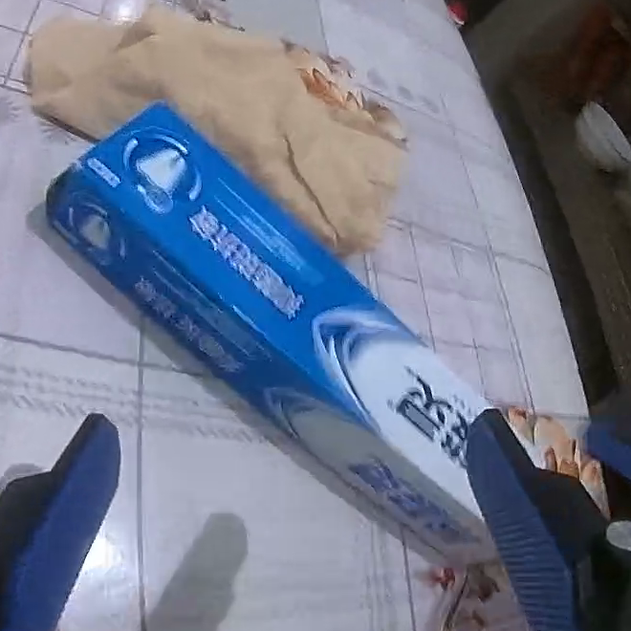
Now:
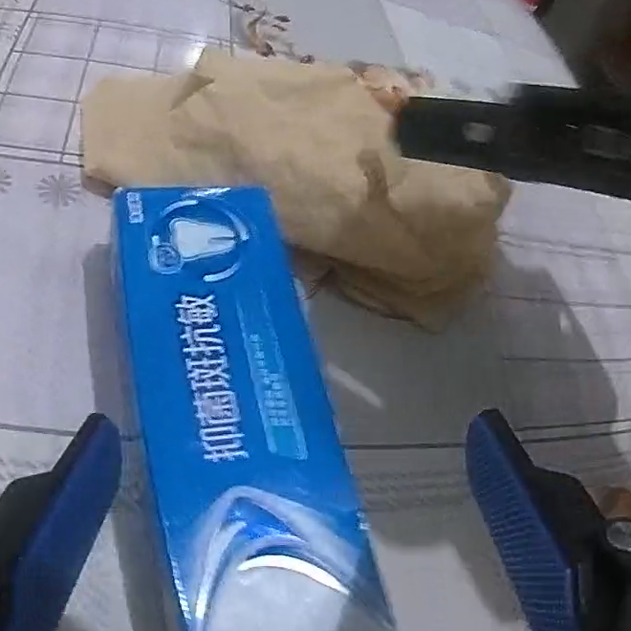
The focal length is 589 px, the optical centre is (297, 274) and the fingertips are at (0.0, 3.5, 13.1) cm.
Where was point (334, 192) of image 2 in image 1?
[248, 151]
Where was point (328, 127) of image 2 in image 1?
[253, 92]
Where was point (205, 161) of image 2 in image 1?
[136, 104]
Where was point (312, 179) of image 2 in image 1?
[230, 136]
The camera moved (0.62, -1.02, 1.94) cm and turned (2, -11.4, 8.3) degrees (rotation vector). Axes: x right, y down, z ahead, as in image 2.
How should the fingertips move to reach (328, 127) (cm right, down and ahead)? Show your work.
Same point in image 1: (253, 92)
Lens distortion: too large to triangulate
Estimated depth ≈ 19.1 cm
Right of the camera = (x - centre x) * depth / focal length = (328 - 297) * 19.1 / 589 = 1.0 cm
Down from the camera = (y - centre y) * depth / focal length = (127 - 274) * 19.1 / 589 = -4.8 cm
From the fingertips = (right, down, depth) - fingertips = (1.0, -4.8, 19.1) - (0.0, 3.5, 13.1) = (1.0, -8.3, 6.0) cm
Between the fingers? no
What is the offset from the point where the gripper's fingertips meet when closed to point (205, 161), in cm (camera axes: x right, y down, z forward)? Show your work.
Same point in image 1: (136, 104)
Lens distortion: too large to triangulate
Estimated depth ≈ 19.0 cm
Right of the camera = (x - centre x) * depth / focal length = (205 - 297) * 19.0 / 589 = -3.0 cm
Down from the camera = (y - centre y) * depth / focal length = (161 - 274) * 19.0 / 589 = -3.6 cm
From the fingertips = (right, down, depth) - fingertips = (-3.0, -3.6, 19.0) - (0.0, 3.5, 13.1) = (-3.0, -7.1, 5.9) cm
Between the fingers? no
